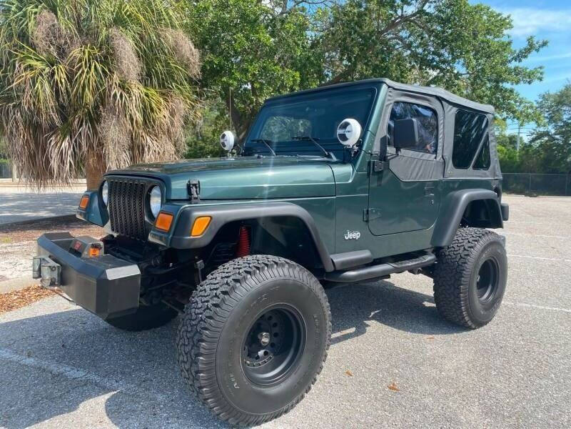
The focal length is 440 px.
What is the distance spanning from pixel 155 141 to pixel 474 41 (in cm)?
890

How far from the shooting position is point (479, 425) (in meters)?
2.54

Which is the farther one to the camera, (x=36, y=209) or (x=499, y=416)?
(x=36, y=209)

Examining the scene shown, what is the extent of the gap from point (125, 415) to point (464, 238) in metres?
3.07

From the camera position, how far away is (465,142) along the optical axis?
4.23 meters

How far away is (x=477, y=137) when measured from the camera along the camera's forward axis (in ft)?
14.4

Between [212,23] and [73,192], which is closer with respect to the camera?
[212,23]

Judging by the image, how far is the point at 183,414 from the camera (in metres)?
2.62

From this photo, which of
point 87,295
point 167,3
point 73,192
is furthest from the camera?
point 73,192

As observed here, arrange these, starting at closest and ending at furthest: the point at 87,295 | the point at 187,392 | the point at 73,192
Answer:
1. the point at 87,295
2. the point at 187,392
3. the point at 73,192

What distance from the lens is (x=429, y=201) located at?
375cm

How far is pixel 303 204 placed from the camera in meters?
2.88

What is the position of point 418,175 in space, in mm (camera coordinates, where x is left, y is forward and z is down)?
(-1095, 3617, -320)

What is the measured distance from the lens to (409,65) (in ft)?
42.7

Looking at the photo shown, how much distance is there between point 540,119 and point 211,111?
11034 millimetres

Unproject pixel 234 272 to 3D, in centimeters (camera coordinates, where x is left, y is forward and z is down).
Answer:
(29, 250, 33)

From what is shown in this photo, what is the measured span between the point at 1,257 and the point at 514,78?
1329cm

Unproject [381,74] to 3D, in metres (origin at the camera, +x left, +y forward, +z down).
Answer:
(-2.65, 12.12, -3.85)

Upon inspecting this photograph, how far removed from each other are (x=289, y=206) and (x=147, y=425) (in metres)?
1.50

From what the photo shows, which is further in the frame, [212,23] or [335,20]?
[335,20]

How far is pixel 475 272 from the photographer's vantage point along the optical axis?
3852 mm

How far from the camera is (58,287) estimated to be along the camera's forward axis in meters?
2.72

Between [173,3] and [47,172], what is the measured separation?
423 centimetres
